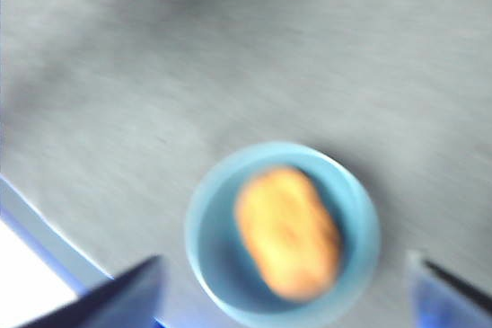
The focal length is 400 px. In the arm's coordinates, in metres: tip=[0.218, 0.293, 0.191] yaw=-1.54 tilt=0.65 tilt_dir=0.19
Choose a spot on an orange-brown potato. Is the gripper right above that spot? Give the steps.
Orange-brown potato: pixel (289, 232)
Going straight down, the gripper lands at: (314, 281)
Gap right in the picture ≈ -0.016 m
Gap up in the picture ≈ 0.030 m
Picture right, in the arm's axes = (cos(yaw), sin(yaw)) = (cos(-1.54), sin(-1.54)) = (0.031, -1.000)
Picture up, in the arm's axes = (-sin(yaw), cos(yaw)) = (1.000, 0.031)
Move = gap right · picture right + gap up · picture up = -0.016 · (0.031, -1.000) + 0.030 · (1.000, 0.031) = (0.030, 0.017) m
Target = tip + move = (0.218, 0.293) + (0.030, 0.017) = (0.248, 0.310) m
Length of the move = √(0.030² + 0.017²) = 0.034 m
Lined up (within 0.02 m)? 0.034 ≥ 0.02, so no
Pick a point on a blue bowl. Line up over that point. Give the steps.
Blue bowl: pixel (225, 270)
Going straight down, the gripper lands at: (314, 281)
Gap right in the picture ≈ -0.063 m
Gap up in the picture ≈ 0.008 m
Picture right, in the arm's axes = (cos(yaw), sin(yaw)) = (cos(-1.54), sin(-1.54)) = (0.031, -1.000)
Picture up, in the arm's axes = (-sin(yaw), cos(yaw)) = (1.000, 0.031)
Move = gap right · picture right + gap up · picture up = -0.063 · (0.031, -1.000) + 0.008 · (1.000, 0.031) = (0.006, 0.063) m
Target = tip + move = (0.218, 0.293) + (0.006, 0.063) = (0.224, 0.356) m
Length of the move = √(0.006² + 0.063²) = 0.063 m
Lined up before the move (within 0.02 m)? 0.063 ≥ 0.02, so no
